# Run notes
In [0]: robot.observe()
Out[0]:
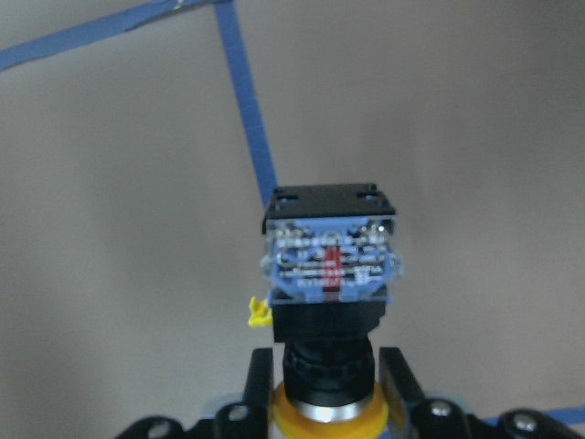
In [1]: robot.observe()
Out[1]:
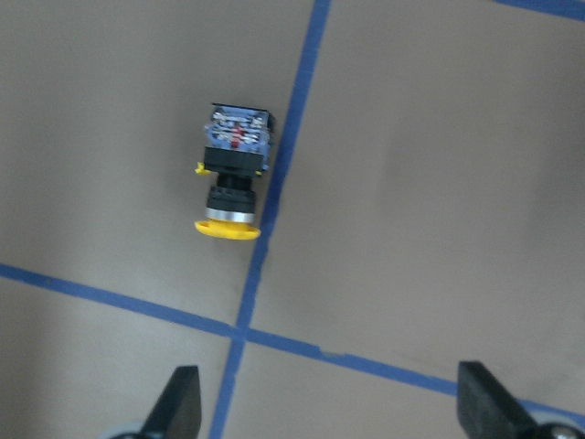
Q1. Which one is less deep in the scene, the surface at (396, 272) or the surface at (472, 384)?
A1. the surface at (472, 384)

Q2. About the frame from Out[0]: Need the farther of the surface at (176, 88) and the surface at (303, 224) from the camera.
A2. the surface at (176, 88)

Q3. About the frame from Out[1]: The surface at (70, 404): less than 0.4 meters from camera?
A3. yep

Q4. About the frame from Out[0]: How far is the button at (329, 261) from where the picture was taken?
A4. 0.108 meters

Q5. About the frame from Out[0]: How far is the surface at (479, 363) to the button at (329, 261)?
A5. 0.145 meters

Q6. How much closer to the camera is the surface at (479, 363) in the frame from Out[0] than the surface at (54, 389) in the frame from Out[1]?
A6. 0.096 meters

